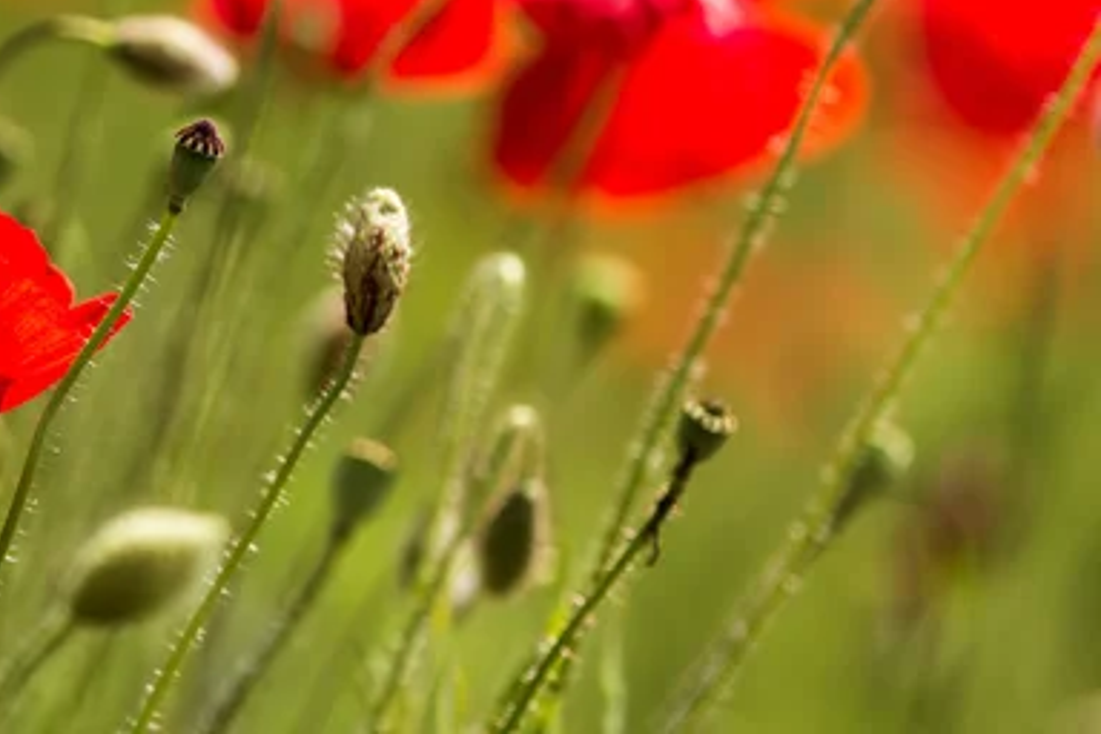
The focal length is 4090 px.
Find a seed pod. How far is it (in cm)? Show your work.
Position in the image: (141, 563)
Endpoints: (70, 606), (222, 520)
Size in pixels = √((222 - 70)² + (606 - 520)²) = 175 px
Physical size ≈ 2.1 cm
Distance from the camera = focal length × physical size / size in pixels = 4090 × 2.1 / 175 = 49.1 cm
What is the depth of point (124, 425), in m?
0.720
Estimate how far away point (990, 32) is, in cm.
77.1
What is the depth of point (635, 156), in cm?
71.7
